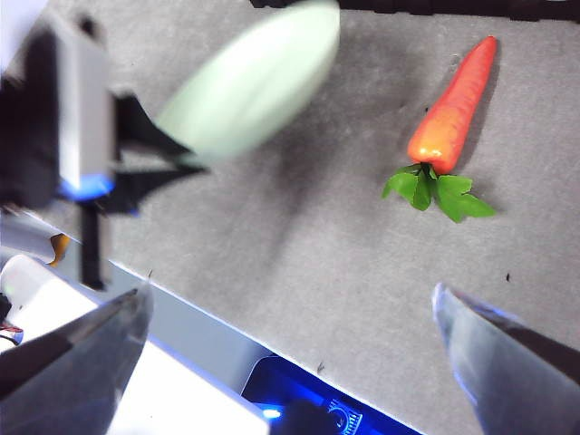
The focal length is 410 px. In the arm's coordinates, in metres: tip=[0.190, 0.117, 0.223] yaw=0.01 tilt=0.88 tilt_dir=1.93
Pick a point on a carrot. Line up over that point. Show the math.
Carrot: at (450, 112)
Going straight down, the gripper lands at: (399, 361)
Error right in the picture ≈ 0.065 m
Error up in the picture ≈ 0.185 m
Picture right, in the arm's axes = (cos(yaw), sin(yaw)) = (cos(0.01), sin(0.01)) = (1.000, 0.010)
Picture up, in the arm's axes = (-sin(yaw), cos(yaw)) = (-0.010, 1.000)
Move = error right × picture right + error up × picture up = 0.065 × (1.000, 0.010) + 0.185 × (-0.010, 1.000) = (0.063, 0.186) m
New position = tip + move = (0.190, 0.117) + (0.063, 0.186) = (0.253, 0.303) m
Length of the move = √(0.063² + 0.186²) = 0.196 m
Lined up to begin with (within 0.02 m)? 0.196 ≥ 0.02, so no
